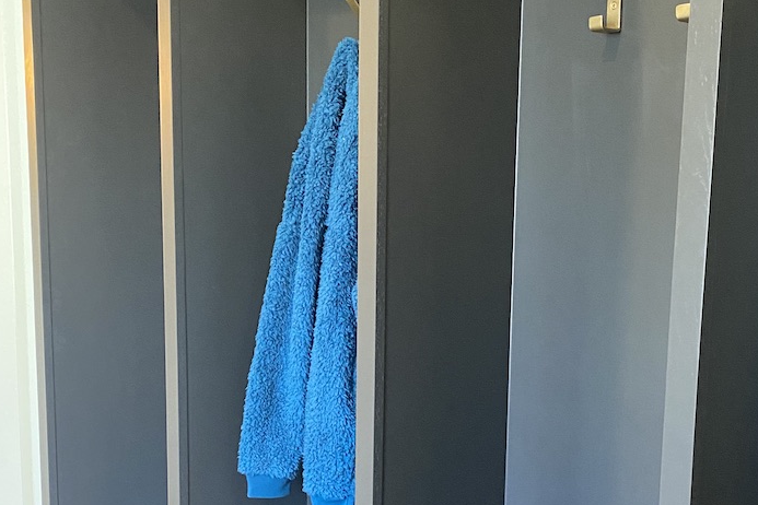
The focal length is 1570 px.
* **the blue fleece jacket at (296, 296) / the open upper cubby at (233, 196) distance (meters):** 0.2
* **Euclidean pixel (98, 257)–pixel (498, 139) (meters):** 0.9
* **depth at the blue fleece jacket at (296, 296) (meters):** 2.2
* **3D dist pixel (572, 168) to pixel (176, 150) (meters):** 0.6
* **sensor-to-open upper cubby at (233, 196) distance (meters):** 2.3
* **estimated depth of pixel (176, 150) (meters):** 2.3
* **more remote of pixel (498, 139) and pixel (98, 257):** pixel (98, 257)
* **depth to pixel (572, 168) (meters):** 2.0
